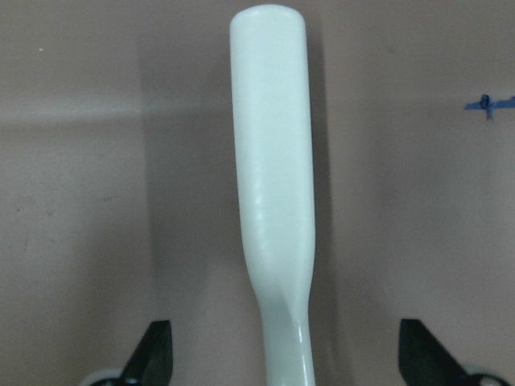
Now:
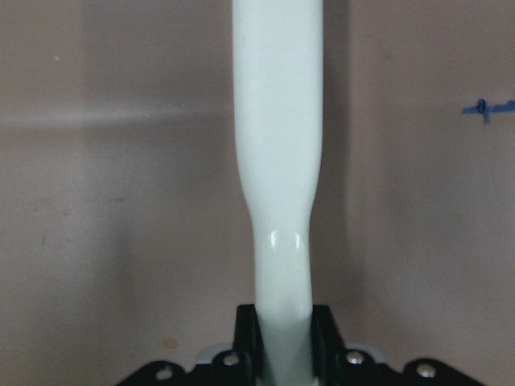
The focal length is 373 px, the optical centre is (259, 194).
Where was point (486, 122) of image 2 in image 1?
[489, 118]
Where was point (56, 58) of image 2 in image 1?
[41, 49]
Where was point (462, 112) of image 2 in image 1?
[464, 107]
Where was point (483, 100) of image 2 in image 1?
[486, 96]
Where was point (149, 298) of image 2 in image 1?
[138, 302]
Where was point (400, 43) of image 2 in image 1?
[401, 35]
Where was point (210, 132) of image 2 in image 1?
[202, 127]
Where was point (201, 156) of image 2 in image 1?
[193, 153]
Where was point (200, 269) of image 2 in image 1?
[192, 272]
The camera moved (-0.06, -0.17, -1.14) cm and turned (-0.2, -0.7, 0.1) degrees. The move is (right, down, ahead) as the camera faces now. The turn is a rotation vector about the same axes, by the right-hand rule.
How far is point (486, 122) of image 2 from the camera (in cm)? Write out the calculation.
Same point in image 1: (489, 118)
Lens distortion: small
Corrected for the turn = (489, 118) rotated by (0.2, 0.7, -0.1) degrees = (495, 116)
Shift in x = 495 - 486 = 9 px, too small to triangulate
Depth by eye ≈ 25.8 cm
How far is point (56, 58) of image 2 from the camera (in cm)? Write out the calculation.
Same point in image 1: (41, 49)
Lens distortion: small
Corrected for the turn = (41, 49) rotated by (0.2, 0.7, -0.1) degrees = (47, 49)
Shift in x = 47 - 56 = -9 px, too small to triangulate
Depth by eye ≈ 24.9 cm
